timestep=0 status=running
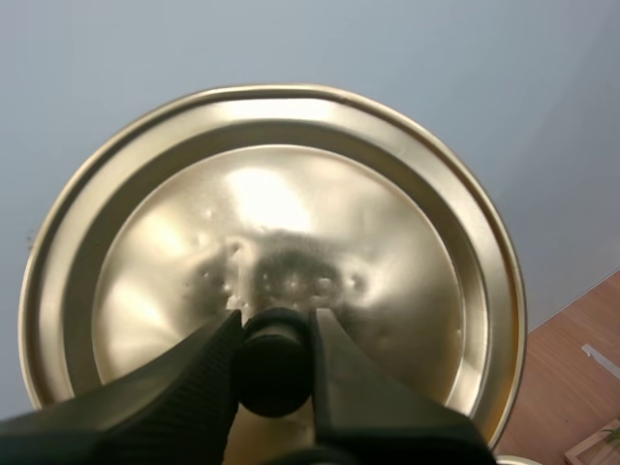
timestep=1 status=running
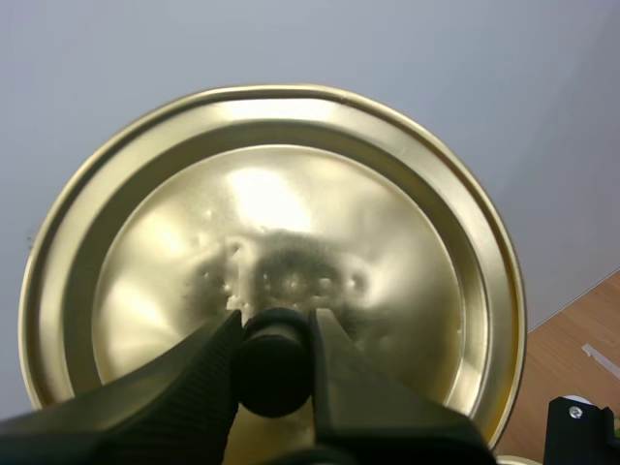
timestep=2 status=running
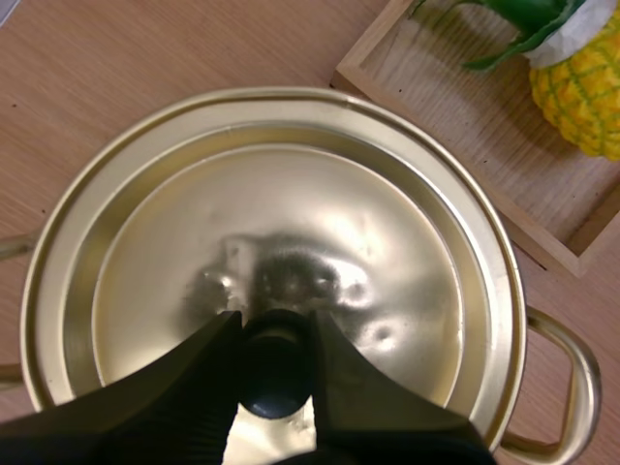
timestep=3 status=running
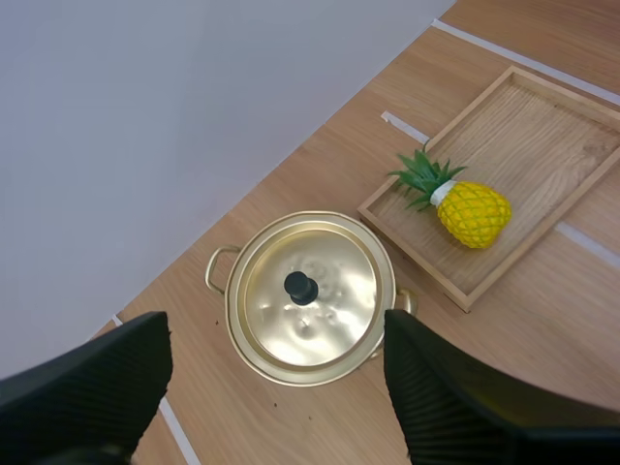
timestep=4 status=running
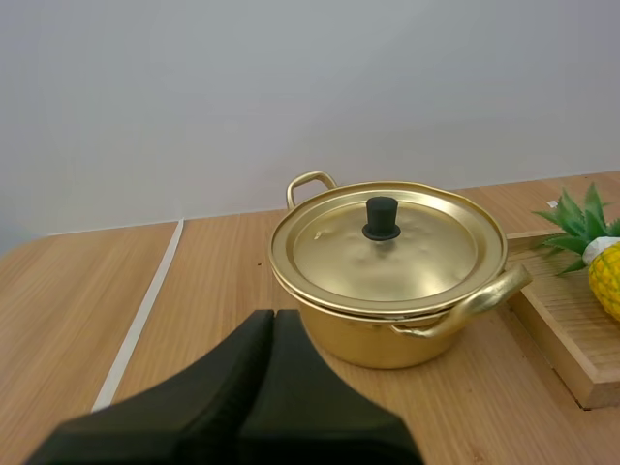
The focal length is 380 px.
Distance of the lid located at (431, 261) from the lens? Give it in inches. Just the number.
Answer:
9.9
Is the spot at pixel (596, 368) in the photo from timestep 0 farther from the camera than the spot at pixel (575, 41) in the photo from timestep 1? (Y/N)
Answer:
Y
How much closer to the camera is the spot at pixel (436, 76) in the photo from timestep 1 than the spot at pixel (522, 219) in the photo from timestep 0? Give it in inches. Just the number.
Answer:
5.1
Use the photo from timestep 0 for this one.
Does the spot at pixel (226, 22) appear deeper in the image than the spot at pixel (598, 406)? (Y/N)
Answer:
N
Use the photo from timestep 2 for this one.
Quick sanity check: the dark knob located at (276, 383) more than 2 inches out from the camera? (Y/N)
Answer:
Y
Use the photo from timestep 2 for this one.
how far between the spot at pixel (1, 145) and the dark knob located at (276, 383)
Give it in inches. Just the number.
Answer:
7.7
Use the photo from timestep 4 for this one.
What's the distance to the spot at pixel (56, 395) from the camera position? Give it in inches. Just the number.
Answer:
10.9
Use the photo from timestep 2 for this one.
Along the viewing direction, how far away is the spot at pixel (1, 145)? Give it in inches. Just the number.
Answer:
7.7
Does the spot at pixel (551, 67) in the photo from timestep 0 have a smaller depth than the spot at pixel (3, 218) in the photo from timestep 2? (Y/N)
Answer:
N
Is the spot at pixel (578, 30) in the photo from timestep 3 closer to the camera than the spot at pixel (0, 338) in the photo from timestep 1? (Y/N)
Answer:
N
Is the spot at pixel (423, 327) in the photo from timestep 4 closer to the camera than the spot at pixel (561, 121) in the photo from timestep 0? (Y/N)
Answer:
Y
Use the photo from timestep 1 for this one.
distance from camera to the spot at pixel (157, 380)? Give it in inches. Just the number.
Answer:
2.9
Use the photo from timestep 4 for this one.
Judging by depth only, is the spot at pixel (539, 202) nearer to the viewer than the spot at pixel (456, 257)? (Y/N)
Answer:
N
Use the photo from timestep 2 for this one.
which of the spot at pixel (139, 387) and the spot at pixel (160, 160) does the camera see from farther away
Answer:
spot at pixel (160, 160)
